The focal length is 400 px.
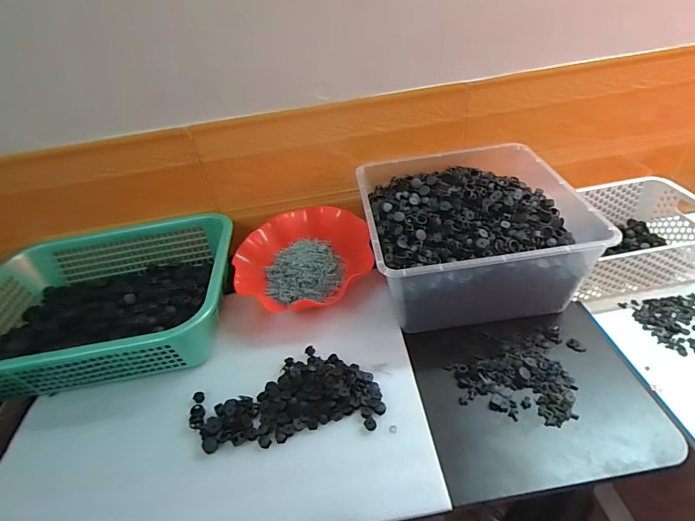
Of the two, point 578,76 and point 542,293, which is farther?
point 578,76

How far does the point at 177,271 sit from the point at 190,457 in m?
0.355

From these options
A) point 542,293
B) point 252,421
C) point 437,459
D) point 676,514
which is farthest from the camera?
point 676,514

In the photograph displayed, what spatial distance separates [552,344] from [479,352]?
104mm

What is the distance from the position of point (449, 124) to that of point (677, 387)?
0.534m

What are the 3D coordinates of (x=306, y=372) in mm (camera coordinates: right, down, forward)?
(-54, 147, 530)

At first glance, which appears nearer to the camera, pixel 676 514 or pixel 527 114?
pixel 527 114

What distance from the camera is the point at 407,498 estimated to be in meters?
0.413

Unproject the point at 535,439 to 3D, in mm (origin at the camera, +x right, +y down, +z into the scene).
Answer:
(212, 202, 455)

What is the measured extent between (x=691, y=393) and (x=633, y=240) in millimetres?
342

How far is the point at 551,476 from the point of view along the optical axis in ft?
1.390

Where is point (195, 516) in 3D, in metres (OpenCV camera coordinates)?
(-0.166, 0.280, 0.442)

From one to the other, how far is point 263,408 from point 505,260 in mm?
348

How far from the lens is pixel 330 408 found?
0.490 m

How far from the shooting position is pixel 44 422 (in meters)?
0.565

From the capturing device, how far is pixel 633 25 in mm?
664

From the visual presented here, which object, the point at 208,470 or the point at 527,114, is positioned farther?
the point at 527,114

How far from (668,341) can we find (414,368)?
450 mm

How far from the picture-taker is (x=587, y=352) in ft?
1.750

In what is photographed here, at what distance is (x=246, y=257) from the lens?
701 mm

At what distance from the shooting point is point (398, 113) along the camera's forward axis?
67.2 centimetres

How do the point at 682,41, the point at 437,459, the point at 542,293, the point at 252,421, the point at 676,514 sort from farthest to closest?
the point at 676,514 > the point at 682,41 > the point at 542,293 > the point at 252,421 > the point at 437,459

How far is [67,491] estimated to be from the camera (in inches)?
19.03
